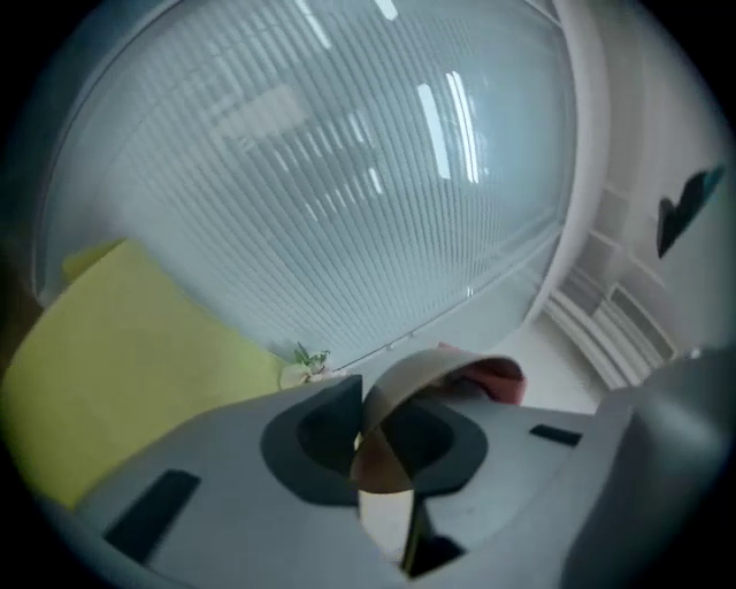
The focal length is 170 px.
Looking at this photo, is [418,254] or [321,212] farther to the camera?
[418,254]

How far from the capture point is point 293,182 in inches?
10.41

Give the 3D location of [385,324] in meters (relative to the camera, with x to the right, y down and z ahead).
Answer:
(0.055, 0.112, 0.594)

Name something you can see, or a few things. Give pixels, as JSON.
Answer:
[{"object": "brown bowl", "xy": [420, 372]}]

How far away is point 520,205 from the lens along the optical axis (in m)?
0.479

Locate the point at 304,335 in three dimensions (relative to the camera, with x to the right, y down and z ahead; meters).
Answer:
(-0.198, 0.128, 0.496)

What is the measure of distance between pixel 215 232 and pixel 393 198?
36.9 cm

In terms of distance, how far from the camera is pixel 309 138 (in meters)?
0.227

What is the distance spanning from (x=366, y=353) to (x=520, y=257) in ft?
2.782

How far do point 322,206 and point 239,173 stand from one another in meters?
0.162

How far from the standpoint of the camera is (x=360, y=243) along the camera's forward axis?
386 mm

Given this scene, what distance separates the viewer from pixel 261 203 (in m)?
0.265

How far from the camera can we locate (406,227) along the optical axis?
1.307ft

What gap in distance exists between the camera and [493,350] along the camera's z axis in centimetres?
133.9

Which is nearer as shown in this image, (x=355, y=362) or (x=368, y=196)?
(x=368, y=196)

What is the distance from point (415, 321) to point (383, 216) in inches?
16.48

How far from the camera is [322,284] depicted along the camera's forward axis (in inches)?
16.48

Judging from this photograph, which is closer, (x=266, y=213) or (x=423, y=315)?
(x=266, y=213)
